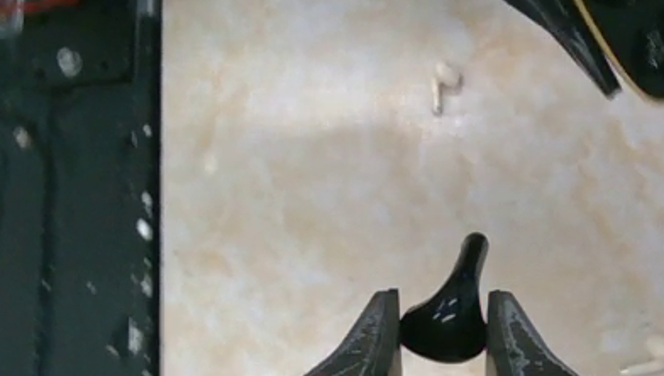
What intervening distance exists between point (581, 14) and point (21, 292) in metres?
0.375

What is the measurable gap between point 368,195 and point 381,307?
0.966ft

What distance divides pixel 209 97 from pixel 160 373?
0.167m

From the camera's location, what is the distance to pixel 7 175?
0.477 m

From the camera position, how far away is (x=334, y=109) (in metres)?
0.452

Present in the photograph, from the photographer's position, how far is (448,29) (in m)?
0.454

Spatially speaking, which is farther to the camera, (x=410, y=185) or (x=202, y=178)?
(x=202, y=178)

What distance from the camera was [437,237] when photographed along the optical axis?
16.19 inches

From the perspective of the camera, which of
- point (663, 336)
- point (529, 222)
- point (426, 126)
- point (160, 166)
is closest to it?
point (663, 336)

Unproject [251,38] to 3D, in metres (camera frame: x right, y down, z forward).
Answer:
(-0.048, -0.094, 0.482)

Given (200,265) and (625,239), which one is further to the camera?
(200,265)

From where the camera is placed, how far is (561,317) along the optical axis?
14.97 inches

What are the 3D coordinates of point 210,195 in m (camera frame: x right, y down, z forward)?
(-0.069, 0.005, 0.451)

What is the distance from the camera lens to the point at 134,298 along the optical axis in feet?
1.436

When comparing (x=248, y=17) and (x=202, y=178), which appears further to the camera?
(x=248, y=17)

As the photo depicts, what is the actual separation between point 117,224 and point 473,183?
0.684 ft

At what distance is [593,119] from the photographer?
1.355 ft

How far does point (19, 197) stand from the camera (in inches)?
18.51

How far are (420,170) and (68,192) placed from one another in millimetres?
209

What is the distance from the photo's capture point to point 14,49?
1.668ft

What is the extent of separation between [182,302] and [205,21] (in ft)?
0.595

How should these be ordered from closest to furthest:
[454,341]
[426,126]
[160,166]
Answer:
[454,341], [426,126], [160,166]

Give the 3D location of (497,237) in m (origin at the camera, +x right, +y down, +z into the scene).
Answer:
(0.093, 0.028, 0.403)
